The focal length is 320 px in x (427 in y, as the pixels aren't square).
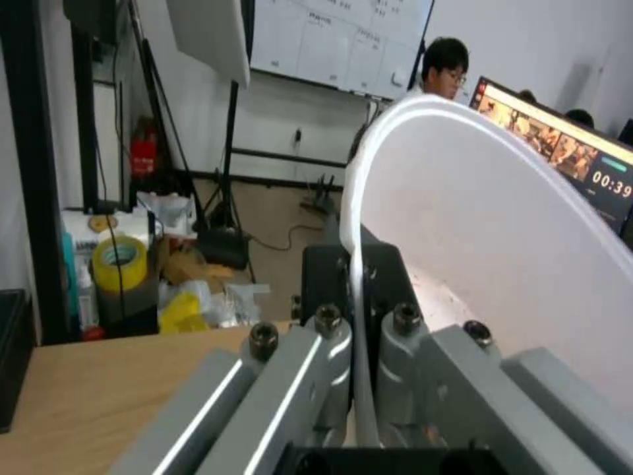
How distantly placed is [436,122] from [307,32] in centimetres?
254.1

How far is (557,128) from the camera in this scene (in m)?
1.220

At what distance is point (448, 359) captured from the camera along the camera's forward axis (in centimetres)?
7.6

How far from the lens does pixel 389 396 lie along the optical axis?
0.094 m

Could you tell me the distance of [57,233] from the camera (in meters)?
0.602

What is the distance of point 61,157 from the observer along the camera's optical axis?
983 mm

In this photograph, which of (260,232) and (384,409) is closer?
(384,409)

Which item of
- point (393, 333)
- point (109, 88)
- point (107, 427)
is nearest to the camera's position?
point (393, 333)

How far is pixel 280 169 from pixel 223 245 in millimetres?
1147

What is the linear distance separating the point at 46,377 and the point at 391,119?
0.616 m

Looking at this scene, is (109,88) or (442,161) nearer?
(442,161)

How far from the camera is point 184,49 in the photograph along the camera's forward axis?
1.573m

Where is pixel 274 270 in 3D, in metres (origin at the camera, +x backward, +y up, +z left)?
(-2.306, -0.179, 0.298)

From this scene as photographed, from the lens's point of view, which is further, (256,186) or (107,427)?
(256,186)

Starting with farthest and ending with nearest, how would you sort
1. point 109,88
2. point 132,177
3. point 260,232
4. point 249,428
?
1. point 260,232
2. point 132,177
3. point 109,88
4. point 249,428

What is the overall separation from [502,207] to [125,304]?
34.23 inches

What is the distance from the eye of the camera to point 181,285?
1662mm

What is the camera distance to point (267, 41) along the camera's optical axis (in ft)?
7.766

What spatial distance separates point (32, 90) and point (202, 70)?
2.095 meters

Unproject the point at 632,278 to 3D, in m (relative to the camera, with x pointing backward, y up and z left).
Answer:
(-0.196, -0.020, -0.196)

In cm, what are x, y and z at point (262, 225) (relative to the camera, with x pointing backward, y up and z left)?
(-265.2, 6.9, 44.1)

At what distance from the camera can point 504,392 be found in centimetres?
6.8

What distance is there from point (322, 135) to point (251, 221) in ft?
3.133
